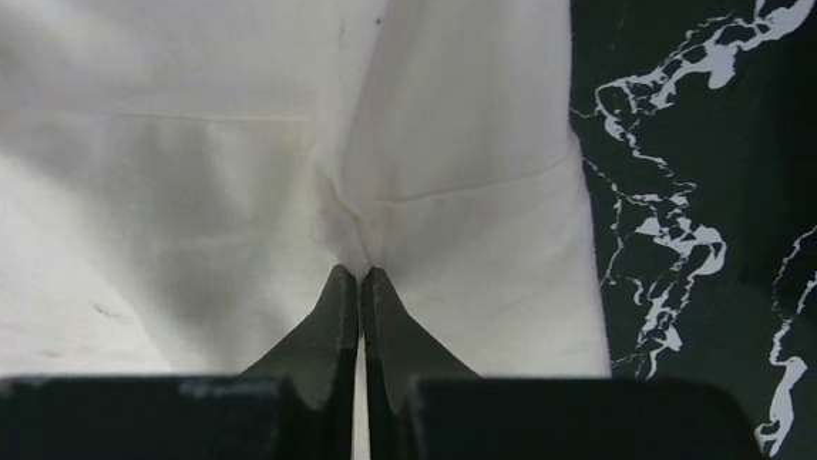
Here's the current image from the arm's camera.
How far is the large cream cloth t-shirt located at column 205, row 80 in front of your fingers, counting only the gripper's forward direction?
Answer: 2.7 cm
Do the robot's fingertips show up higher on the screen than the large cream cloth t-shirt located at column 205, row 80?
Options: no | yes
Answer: no
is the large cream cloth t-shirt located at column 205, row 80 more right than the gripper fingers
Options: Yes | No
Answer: No
